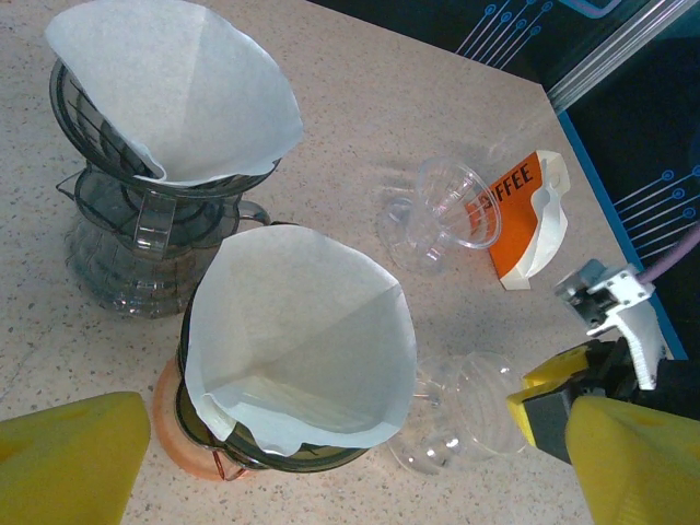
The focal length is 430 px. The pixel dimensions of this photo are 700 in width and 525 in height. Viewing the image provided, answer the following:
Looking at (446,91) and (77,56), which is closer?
(77,56)

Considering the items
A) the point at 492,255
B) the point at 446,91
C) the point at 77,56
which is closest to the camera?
the point at 77,56

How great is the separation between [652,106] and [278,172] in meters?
0.69

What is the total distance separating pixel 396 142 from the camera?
54.9cm

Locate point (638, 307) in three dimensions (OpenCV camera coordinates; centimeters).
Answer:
(17.8, 2.8, 26.0)

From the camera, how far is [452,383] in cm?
42.3

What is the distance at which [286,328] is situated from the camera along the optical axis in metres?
0.23

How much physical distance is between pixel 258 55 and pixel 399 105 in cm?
40.7

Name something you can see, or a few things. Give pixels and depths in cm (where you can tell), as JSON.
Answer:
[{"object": "orange filter packet", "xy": [523, 213], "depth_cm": 48.9}, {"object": "clear glass dripper", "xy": [471, 410]}, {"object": "white coffee filter", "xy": [306, 329], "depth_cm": 22.8}]

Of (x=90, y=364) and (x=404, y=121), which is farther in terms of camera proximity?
(x=404, y=121)

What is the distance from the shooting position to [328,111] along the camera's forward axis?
1.686 feet

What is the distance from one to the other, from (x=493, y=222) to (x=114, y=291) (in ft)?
1.14

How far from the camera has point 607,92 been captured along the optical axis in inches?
31.47

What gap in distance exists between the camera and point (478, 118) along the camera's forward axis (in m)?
0.67

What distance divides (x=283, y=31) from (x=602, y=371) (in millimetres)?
516

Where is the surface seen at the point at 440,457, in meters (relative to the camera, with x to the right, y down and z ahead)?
(0.081, 0.176, 0.380)

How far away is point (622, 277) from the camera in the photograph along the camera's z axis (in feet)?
0.83

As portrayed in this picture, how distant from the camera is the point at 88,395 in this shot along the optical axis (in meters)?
0.28
